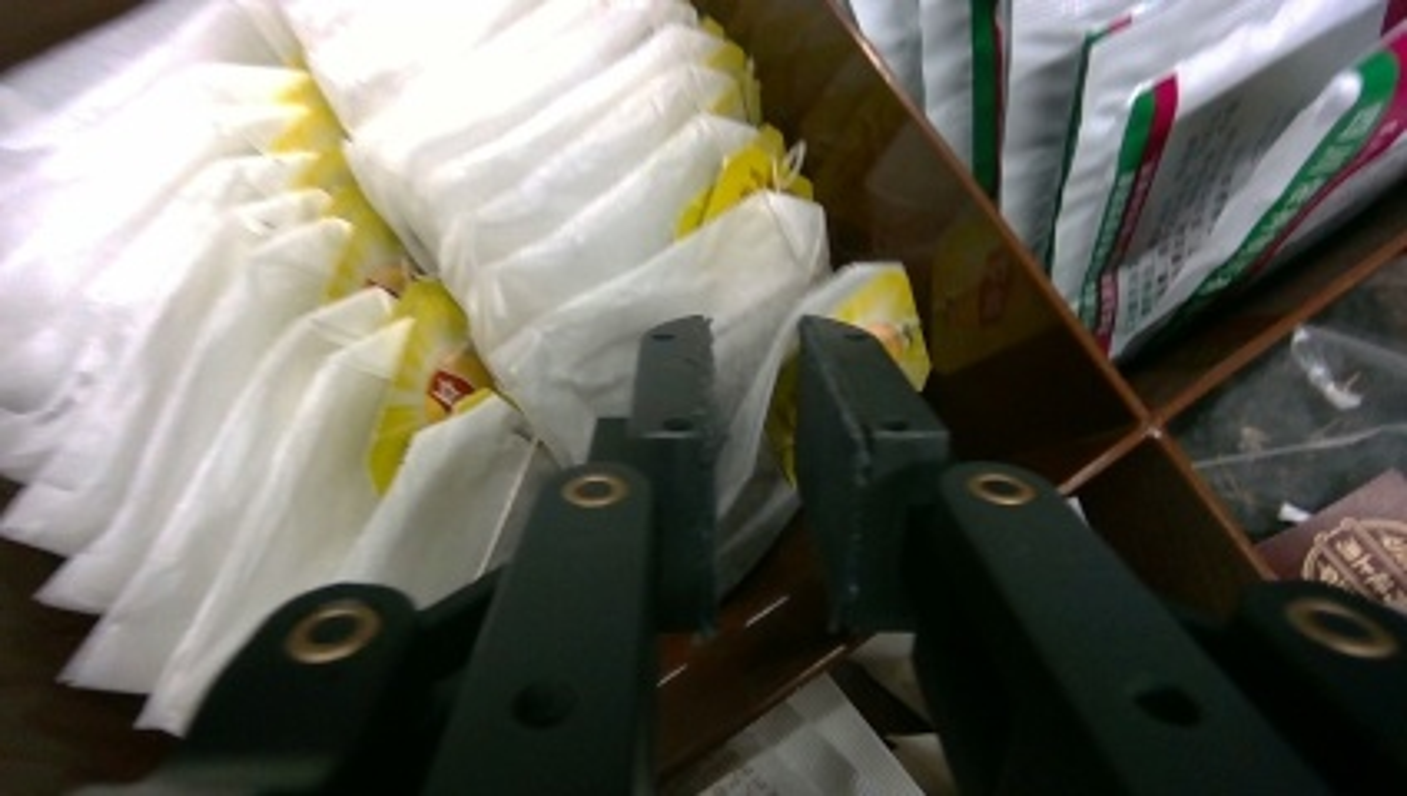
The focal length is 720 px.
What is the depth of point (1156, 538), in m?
0.092
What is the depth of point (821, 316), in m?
0.103
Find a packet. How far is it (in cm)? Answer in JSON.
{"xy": [310, 509], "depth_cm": 9.2}
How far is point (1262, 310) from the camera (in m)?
0.099
